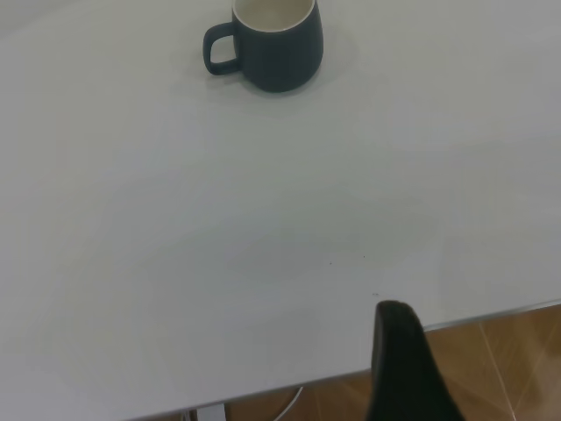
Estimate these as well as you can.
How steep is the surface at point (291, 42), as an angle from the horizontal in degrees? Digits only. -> 87
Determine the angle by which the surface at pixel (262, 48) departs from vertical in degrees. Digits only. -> 2
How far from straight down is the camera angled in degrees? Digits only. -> 26
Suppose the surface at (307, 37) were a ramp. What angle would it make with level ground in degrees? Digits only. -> 86
